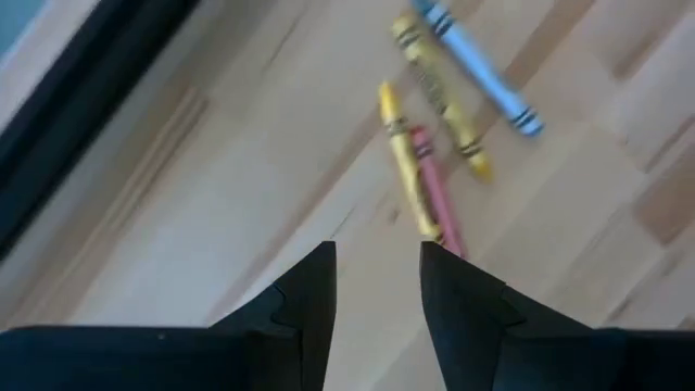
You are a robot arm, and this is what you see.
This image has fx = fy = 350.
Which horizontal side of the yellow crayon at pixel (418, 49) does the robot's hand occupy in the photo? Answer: left
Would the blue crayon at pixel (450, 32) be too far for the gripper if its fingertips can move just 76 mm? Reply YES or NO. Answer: YES
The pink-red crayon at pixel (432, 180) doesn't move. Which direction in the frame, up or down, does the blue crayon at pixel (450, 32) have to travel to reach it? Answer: down
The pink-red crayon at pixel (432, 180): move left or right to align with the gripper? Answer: left
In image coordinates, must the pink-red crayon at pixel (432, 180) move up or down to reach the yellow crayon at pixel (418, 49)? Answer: up
